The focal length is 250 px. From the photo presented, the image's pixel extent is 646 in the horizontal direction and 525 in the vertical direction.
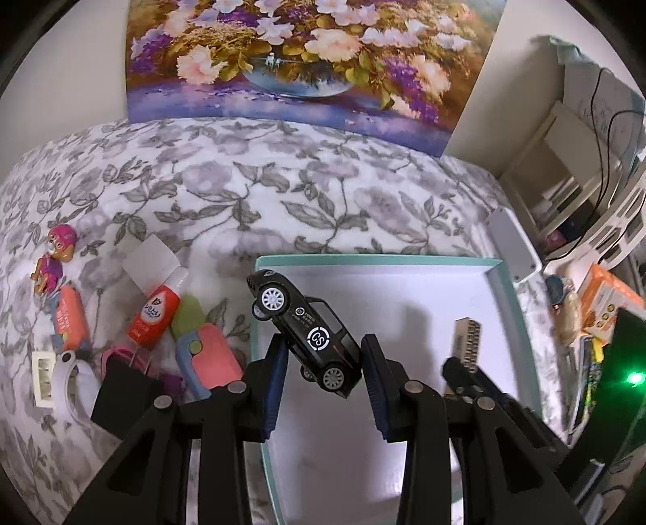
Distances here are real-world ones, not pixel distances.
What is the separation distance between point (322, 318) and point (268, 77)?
1.193 ft

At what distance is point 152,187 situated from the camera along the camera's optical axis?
0.700 feet

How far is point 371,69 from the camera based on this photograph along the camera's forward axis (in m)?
0.27

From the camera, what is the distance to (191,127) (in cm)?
29.1

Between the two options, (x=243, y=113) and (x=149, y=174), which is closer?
(x=149, y=174)

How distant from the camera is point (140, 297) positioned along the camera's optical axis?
173 millimetres

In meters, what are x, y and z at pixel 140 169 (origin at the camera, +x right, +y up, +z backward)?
(-0.235, 0.140, -0.236)

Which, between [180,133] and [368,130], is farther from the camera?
[368,130]

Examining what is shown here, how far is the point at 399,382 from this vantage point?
0.08 m

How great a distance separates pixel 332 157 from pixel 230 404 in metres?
0.31

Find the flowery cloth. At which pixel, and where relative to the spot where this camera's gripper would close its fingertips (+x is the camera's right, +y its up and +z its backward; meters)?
(282, 190), offset (-0.043, 0.130, -0.128)

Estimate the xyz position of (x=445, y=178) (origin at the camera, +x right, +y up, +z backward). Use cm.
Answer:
(20.8, 16.7, -35.7)

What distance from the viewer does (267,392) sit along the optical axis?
0.08 m

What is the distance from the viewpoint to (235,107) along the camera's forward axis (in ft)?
1.00

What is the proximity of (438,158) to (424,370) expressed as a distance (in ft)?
1.26

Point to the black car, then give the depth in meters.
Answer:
(307, 330), 0.103 meters

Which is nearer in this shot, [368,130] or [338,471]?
[338,471]

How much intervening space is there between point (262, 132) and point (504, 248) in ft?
1.30

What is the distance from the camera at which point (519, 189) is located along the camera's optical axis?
496 millimetres
